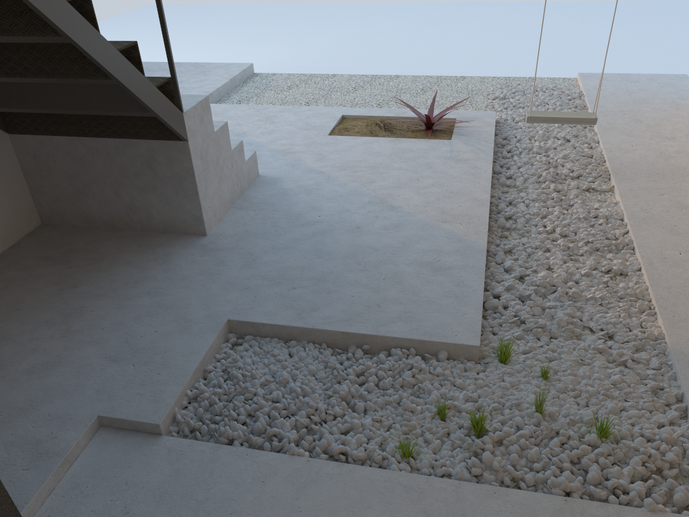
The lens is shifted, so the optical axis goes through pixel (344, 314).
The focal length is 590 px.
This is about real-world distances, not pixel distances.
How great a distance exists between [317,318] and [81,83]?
1.62m

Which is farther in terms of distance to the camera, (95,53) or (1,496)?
(95,53)

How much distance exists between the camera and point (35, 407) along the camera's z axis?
2419 millimetres

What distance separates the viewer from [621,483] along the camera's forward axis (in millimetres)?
2071

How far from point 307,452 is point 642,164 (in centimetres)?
348

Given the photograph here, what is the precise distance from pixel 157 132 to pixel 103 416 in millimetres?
1644

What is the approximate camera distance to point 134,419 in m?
2.34

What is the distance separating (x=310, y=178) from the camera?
4.22 metres

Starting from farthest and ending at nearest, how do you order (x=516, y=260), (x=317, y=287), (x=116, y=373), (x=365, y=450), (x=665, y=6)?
(x=665, y=6) > (x=516, y=260) > (x=317, y=287) > (x=116, y=373) > (x=365, y=450)

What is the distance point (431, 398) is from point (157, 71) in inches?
241

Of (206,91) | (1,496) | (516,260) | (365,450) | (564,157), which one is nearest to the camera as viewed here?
(1,496)

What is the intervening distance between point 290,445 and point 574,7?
1445cm

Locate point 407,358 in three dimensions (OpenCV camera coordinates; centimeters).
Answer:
(29, 20, 271)

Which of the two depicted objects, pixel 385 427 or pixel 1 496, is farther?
pixel 385 427

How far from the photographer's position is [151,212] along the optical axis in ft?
11.7

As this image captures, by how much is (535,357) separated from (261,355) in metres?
1.25

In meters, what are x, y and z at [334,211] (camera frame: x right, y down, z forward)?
(-0.07, -0.66, 3.78)

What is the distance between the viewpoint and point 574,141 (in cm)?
483

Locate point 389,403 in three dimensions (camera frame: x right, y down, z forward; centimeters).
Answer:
(19, 37, 246)

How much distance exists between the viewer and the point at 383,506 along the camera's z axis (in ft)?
6.68

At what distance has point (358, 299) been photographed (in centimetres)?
296

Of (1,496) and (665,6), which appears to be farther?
(665,6)

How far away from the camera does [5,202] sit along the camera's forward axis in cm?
350
